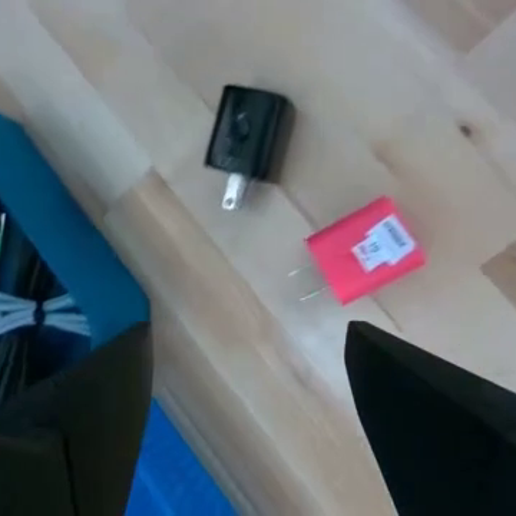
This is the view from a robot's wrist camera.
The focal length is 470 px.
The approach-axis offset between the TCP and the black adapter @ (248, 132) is 4.5 inches.
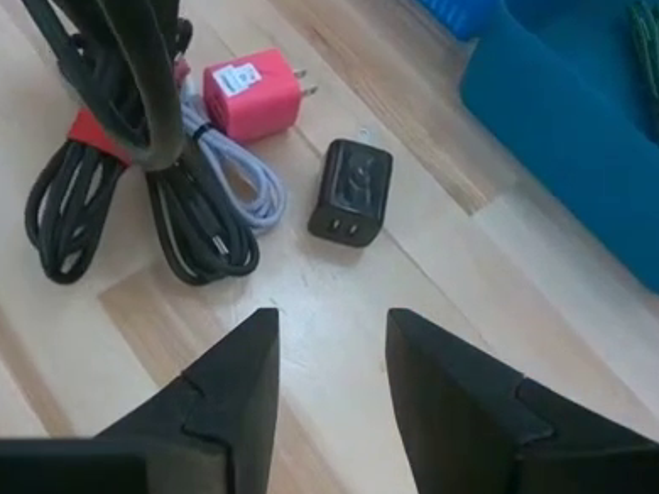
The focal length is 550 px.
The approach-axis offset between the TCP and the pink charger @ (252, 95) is 6.7 inches.
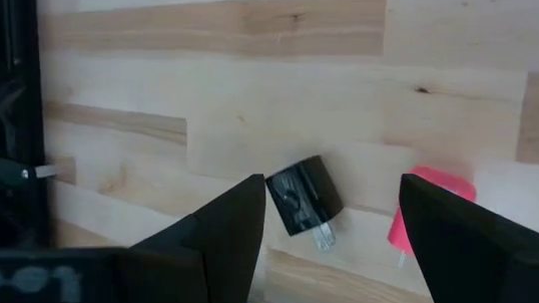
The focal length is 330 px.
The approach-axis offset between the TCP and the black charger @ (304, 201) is 2.6 inches.
